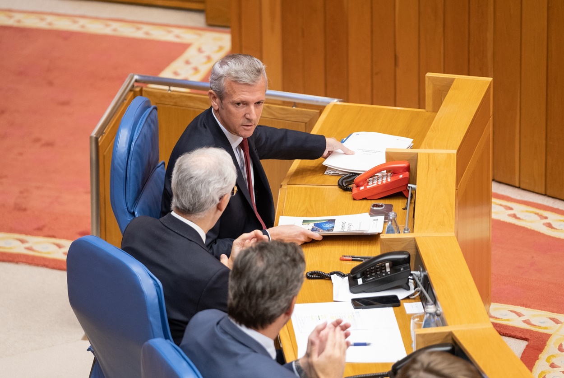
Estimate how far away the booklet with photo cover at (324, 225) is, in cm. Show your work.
Edge pixels: (278, 225), (383, 222)
Real size across the view ≈ 38.5 cm
Size in pixels = √((383 − 278)² + (225 − 222)²) = 105 px
Focal length ≈ 2530 px
Distance = focal length × real size / size in pixels = 2530 × 38.5 / 105 = 927.7 cm
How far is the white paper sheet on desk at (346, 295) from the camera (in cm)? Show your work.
Edge pixels: (332, 285), (414, 292)
Real size across the view ≈ 28.6 cm
Size in pixels = √((414 − 332)² + (292 − 285)²) = 82 px
Distance = focal length × real size / size in pixels = 2530 × 28.6 / 82 = 882.4 cm
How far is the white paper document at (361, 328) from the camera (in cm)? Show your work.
Edge pixels: (294, 333), (400, 334)
Real size across the view ≈ 36.4 cm
Size in pixels = √((400 − 294)² + (334 − 333)²) = 106 px
Distance = focal length × real size / size in pixels = 2530 × 36.4 / 106 = 868.8 cm
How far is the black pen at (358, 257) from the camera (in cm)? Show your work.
Edge pixels: (340, 257), (370, 258)
Real size across the view ≈ 10.9 cm
Size in pixels = √((370 − 340)² + (258 − 257)²) = 30 px
Distance = focal length × real size / size in pixels = 2530 × 10.9 / 30 = 919.2 cm
